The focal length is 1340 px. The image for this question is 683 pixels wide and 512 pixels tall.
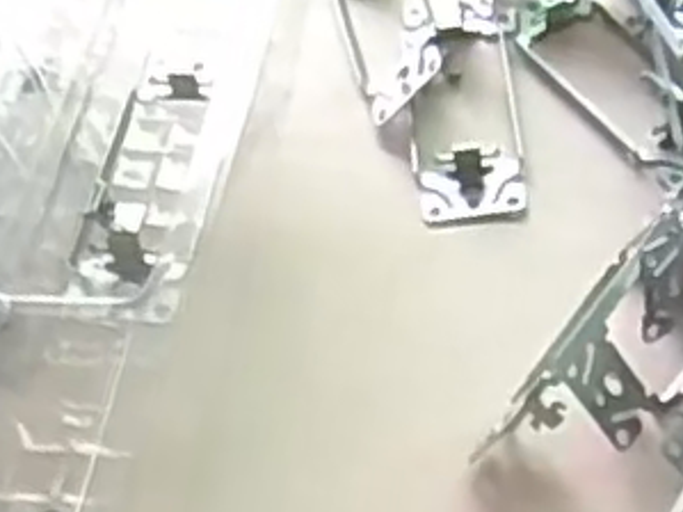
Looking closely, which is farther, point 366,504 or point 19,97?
point 19,97

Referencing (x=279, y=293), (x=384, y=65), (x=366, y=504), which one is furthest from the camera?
(x=384, y=65)

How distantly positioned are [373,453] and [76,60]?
15.9 cm

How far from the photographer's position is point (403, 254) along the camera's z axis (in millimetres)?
422

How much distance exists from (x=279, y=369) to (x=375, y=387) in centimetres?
2.8

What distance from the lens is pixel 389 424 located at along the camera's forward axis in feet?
1.258

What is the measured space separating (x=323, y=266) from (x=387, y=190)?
39mm

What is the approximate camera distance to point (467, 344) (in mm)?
399

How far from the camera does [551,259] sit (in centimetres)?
41.6

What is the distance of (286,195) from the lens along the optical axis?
0.431m

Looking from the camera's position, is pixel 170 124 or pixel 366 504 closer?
pixel 366 504

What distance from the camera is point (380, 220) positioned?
0.430 m

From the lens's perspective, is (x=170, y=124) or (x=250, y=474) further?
(x=170, y=124)

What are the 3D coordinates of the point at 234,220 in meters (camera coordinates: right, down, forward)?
(-0.033, -0.011, 0.422)

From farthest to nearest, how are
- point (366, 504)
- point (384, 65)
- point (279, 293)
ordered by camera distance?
1. point (384, 65)
2. point (279, 293)
3. point (366, 504)

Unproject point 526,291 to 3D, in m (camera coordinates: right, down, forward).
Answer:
(0.057, 0.011, 0.410)

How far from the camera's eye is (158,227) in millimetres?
408

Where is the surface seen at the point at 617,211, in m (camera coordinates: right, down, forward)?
(0.089, -0.014, 0.423)

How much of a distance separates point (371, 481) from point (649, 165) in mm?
145

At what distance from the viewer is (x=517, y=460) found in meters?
0.374

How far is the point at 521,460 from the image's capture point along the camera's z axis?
37.3 centimetres

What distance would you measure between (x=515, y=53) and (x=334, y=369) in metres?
0.143

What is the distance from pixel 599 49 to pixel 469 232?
3.72 inches
